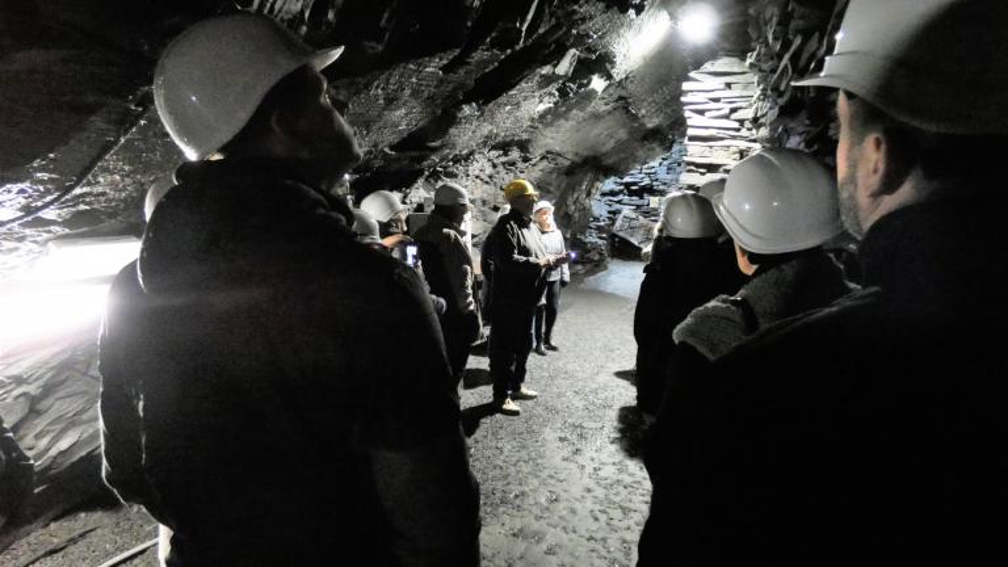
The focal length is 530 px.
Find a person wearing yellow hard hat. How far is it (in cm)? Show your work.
Location: (516, 294)
Opposite edges: (508, 412), (521, 179)
Apparent span = √((521 - 508)² + (412 - 179)²) = 233 px
Physical span ≈ 178.6 cm
Distance = focal length × physical span / apparent span = 530 × 178.6 / 233 = 406.3 cm
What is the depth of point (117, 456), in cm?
147.4
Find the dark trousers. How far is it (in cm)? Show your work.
Location: (509, 345)
Opposite edges: (504, 397), (515, 303)
Apparent span = √((515 - 504)² + (397 - 303)²) = 95 px
Physical span ≈ 71.8 cm
Distance = focal length × physical span / apparent span = 530 × 71.8 / 95 = 400.6 cm
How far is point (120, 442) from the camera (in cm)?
146.3
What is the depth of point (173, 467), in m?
1.211
